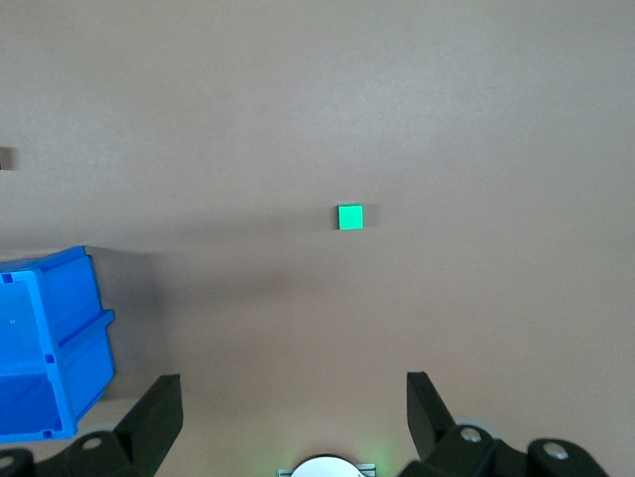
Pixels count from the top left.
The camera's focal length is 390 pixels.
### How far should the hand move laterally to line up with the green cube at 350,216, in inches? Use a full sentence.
For the fingers to line up with the green cube at 350,216, the hand should shift 2.4 inches right.

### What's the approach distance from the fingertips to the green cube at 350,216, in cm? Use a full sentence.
Only counting the approach direction, the green cube at 350,216 is forward of the fingertip plane by 43.1 centimeters.

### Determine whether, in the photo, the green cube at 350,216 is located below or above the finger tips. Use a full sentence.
In the photo, the green cube at 350,216 is above the finger tips.

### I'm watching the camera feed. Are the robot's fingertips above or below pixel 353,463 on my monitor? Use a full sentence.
In the image, the robot's fingertips are above pixel 353,463.

